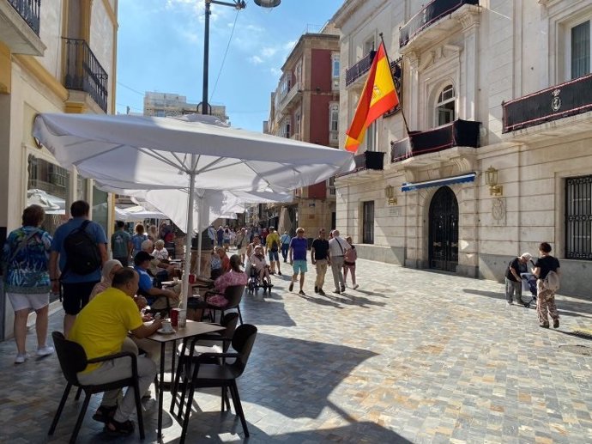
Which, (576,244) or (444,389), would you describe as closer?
(444,389)

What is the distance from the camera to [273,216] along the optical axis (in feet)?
166

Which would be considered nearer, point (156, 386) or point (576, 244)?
point (156, 386)

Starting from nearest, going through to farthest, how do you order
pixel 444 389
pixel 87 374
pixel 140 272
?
pixel 87 374
pixel 444 389
pixel 140 272

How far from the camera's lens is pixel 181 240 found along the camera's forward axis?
57.7ft

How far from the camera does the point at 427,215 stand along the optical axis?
18.6 metres

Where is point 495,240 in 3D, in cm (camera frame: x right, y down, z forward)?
(630, 57, 1438)

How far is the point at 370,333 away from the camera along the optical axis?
23.9 feet

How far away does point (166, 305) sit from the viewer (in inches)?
237

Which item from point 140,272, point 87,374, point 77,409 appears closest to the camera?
point 87,374

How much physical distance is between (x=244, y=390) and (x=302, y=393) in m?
0.59

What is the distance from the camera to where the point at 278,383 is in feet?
16.0

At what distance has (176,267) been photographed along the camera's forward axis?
9.97 m

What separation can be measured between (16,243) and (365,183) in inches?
764

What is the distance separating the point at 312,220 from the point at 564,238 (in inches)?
1001

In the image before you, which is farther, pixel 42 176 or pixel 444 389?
pixel 42 176

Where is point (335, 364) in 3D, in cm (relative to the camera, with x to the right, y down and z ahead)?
(48, 174, 557)

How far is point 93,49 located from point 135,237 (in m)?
4.96

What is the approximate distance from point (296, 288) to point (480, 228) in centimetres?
681

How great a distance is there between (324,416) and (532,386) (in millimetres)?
2462

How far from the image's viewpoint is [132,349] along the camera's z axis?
151 inches

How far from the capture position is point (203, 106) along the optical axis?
12.3m

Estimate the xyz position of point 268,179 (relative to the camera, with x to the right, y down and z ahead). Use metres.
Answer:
(-0.37, -0.56, 6.09)
